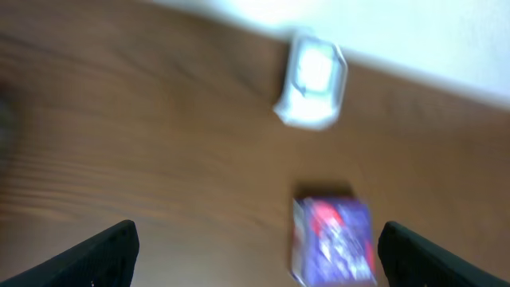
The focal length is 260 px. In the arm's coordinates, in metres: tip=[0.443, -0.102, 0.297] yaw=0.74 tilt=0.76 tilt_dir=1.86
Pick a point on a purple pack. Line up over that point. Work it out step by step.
Purple pack: pixel (331, 260)
Where the gripper would land: (175, 207)
Offset right in the image ≈ 0.222 m
Offset up in the image ≈ -0.074 m
Image right, in the arm's axes = (cos(yaw), sin(yaw)) = (cos(0.74), sin(0.74)) = (0.738, 0.674)
Image up, in the arm's axes = (-sin(yaw), cos(yaw)) = (-0.674, 0.738)
Move = offset right × image right + offset up × image up = 0.222 × (0.738, 0.674) + (-0.074) × (-0.674, 0.738) = (0.214, 0.095) m
Target = tip + move = (0.443, -0.102) + (0.214, 0.095) = (0.657, -0.007) m
Length of the move = √(0.214² + 0.095²) = 0.234 m
Lined up before moving (within 0.02 m)? 0.234 ≥ 0.02, so no
